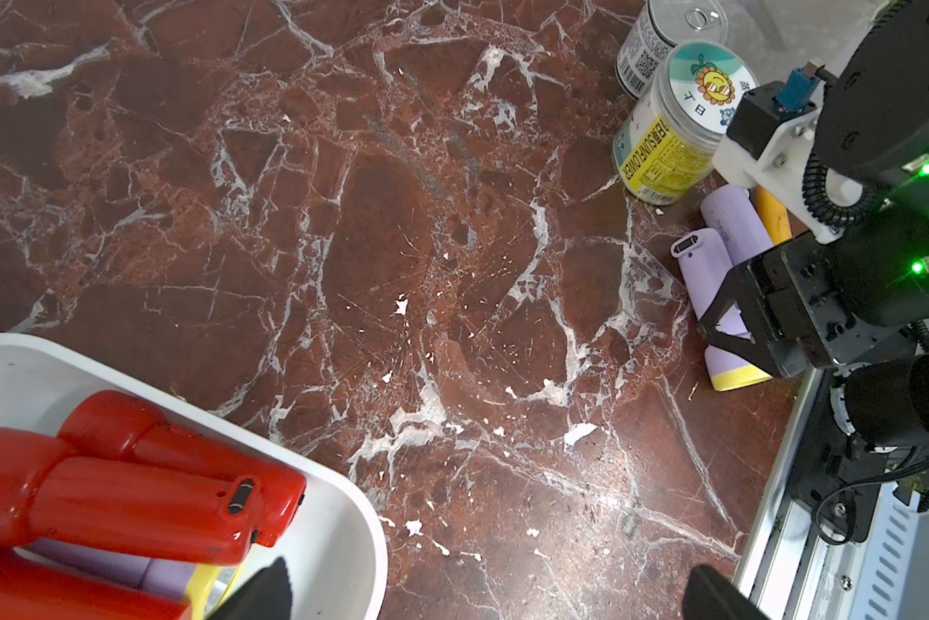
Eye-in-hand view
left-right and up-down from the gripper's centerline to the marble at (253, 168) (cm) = 17.2 to the left / 4.2 up
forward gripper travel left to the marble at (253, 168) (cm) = 28.4
